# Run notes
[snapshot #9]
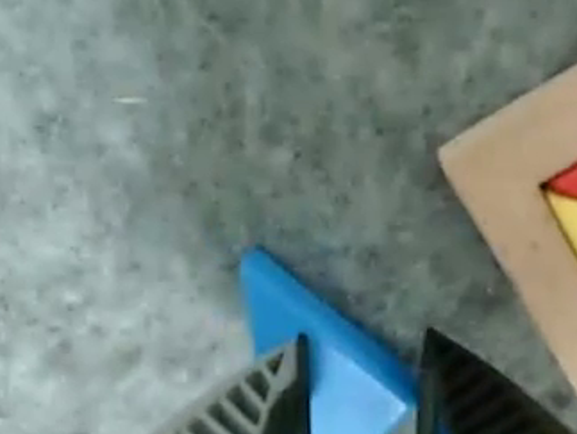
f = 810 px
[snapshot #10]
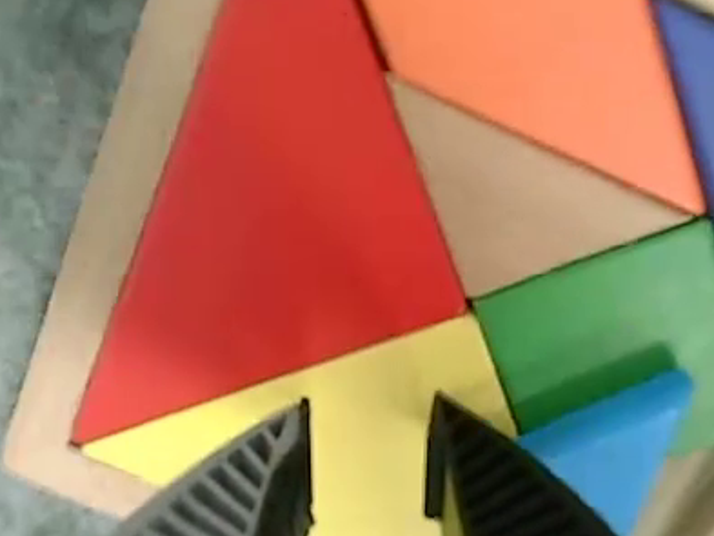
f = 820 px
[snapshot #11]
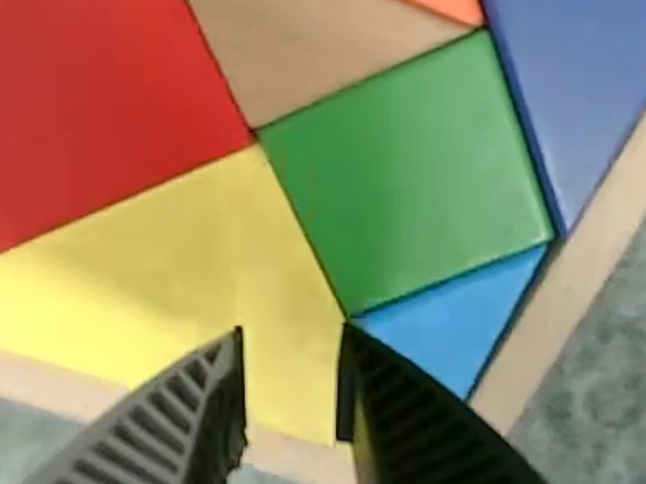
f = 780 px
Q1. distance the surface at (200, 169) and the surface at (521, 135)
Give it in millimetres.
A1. 47mm.

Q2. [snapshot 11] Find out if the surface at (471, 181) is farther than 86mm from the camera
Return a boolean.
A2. True

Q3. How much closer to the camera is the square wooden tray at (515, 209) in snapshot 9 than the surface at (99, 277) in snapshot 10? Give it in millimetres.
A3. 23mm.

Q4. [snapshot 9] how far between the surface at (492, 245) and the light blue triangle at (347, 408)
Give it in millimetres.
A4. 31mm.

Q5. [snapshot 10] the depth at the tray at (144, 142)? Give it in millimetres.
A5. 114mm.

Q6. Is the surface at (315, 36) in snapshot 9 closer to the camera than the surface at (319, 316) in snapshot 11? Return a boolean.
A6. True

